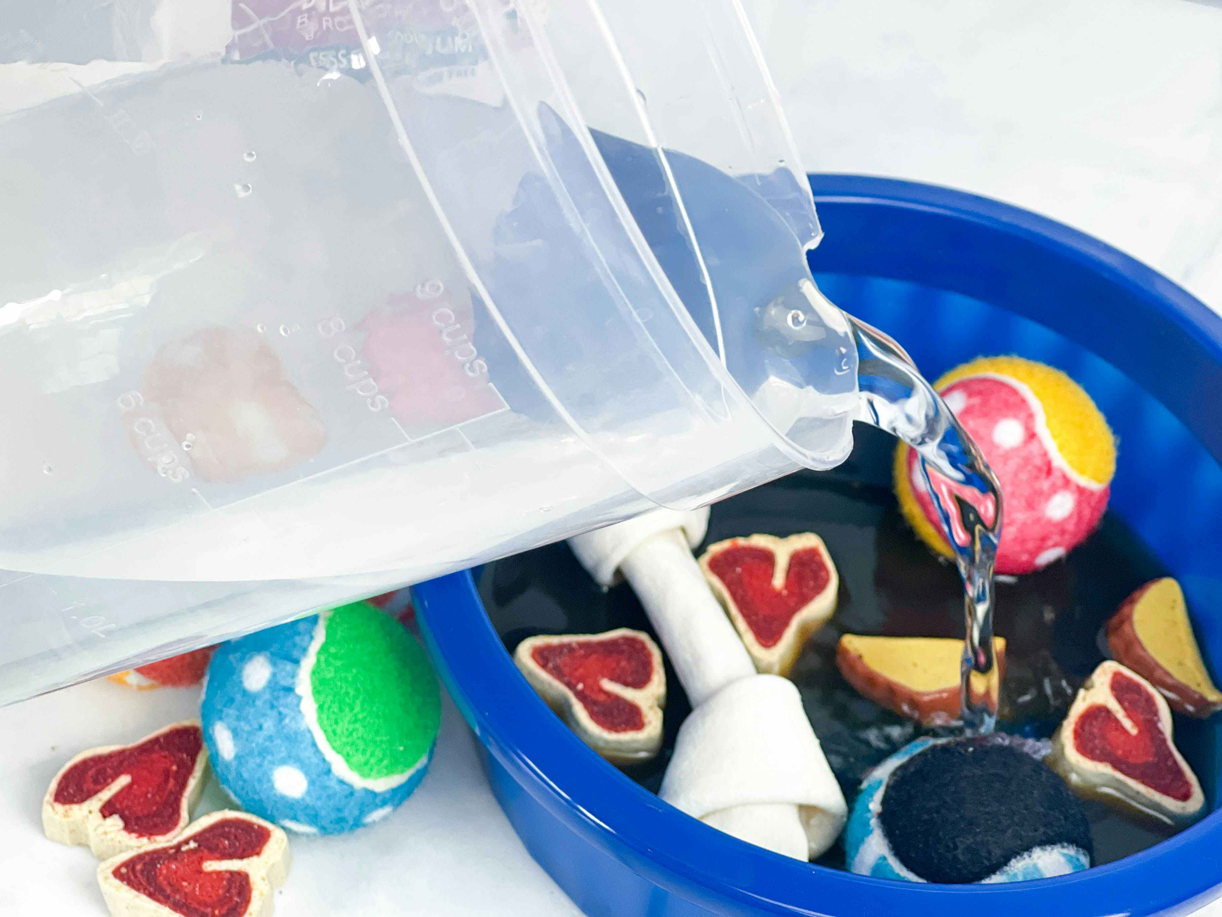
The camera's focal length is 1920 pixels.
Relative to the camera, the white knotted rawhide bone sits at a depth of 51 cm.
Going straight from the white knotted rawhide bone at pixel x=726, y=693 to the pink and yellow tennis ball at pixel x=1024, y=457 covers 12 cm.
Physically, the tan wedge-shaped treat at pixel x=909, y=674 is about 5 cm in length.
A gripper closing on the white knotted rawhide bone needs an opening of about 4 cm.
